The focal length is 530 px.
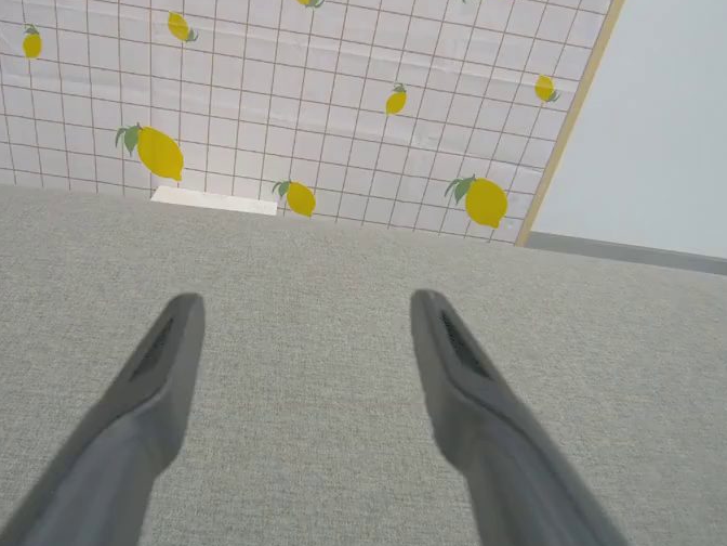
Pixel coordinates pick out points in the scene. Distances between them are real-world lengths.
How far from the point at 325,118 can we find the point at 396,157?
0.474 feet

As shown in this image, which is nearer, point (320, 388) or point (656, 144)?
point (320, 388)

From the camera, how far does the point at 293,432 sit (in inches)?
9.51

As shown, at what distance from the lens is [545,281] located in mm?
434

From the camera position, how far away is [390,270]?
395 mm

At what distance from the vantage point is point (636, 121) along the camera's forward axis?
3.800 ft

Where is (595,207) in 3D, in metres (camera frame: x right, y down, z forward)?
(0.513, -0.148, 1.256)

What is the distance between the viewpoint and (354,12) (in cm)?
81.0

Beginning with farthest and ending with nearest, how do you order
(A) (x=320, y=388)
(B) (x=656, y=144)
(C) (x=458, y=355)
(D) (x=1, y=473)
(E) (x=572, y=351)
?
(B) (x=656, y=144) > (E) (x=572, y=351) > (A) (x=320, y=388) > (D) (x=1, y=473) > (C) (x=458, y=355)

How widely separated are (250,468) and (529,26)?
0.842 meters

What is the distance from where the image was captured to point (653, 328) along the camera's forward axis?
39.9 cm

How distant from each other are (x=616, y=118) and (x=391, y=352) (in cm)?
104.3

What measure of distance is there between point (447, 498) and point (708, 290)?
1.240 feet

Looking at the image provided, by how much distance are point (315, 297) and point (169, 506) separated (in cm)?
16.5

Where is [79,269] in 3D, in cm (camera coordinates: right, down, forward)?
(-18.0, -0.3, 31.2)

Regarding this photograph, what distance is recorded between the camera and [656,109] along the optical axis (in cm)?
114.7

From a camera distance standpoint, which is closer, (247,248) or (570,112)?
(247,248)

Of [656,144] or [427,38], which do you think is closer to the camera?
[427,38]

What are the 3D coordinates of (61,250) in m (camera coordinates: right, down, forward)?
(-0.201, -0.015, 0.327)

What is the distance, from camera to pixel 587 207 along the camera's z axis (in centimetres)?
125.4

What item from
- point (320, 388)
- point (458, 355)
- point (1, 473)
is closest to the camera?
point (458, 355)

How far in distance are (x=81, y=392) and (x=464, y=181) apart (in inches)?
33.17

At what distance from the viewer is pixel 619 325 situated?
390 millimetres
